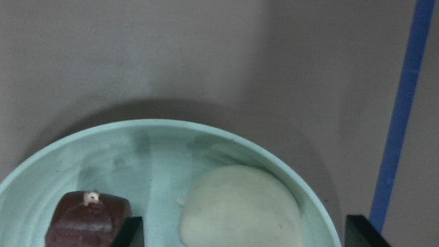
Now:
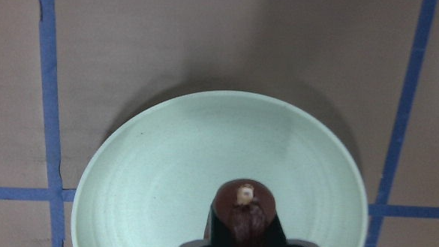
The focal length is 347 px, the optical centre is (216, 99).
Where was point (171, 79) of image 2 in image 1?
[99, 100]
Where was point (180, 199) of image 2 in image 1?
out of view
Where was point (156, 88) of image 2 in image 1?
[80, 111]
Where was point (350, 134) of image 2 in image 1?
[327, 174]
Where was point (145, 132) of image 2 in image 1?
[64, 167]
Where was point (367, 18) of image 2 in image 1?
[347, 29]
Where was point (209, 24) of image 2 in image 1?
[147, 32]
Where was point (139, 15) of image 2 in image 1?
[57, 19]
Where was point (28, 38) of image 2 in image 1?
out of view
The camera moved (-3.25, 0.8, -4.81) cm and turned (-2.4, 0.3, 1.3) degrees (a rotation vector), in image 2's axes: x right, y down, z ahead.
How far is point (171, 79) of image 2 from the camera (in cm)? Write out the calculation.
Same point in image 1: (99, 100)
Lens distortion: small
With the camera's turn undone = (99, 100) rotated by (2.4, -0.3, -1.3) degrees = (97, 88)
Parallax in x = 97 - 171 = -74 px
Pixels from centre = 97 - 216 = -119 px
Depth = (focal length × move right - pixels from centre × move ahead) / parallax = (347 × (-3.25) - (-119) × (-4.81)) / (-74) = (-1127.75 - 572.39) / (-74) = -1700.14 / (-74) = 23.0 cm
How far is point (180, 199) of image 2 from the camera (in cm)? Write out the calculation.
Same point in image 1: out of view, so can't triangulate
Depth ≈ 25.0 cm
